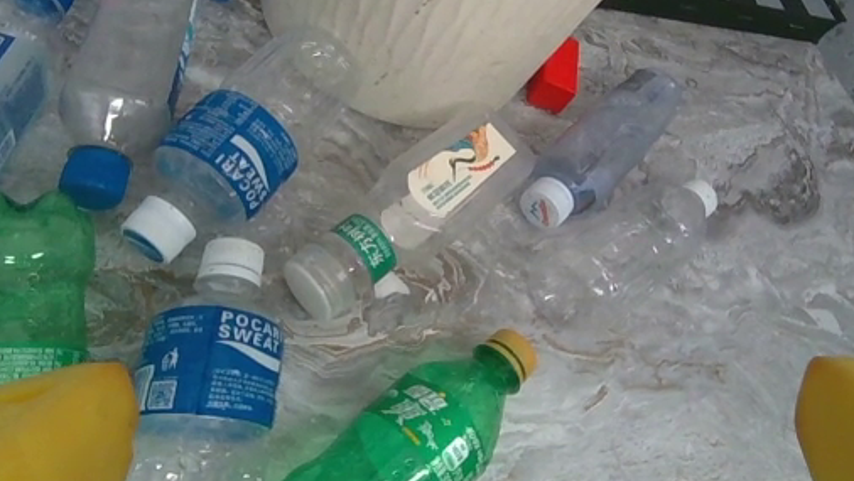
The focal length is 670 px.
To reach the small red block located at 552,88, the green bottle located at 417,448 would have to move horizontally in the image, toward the right.
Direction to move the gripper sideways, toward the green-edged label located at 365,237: left.
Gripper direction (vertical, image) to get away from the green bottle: up.
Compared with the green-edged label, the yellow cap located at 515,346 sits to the right in the photo.
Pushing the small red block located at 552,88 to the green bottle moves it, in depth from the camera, closer
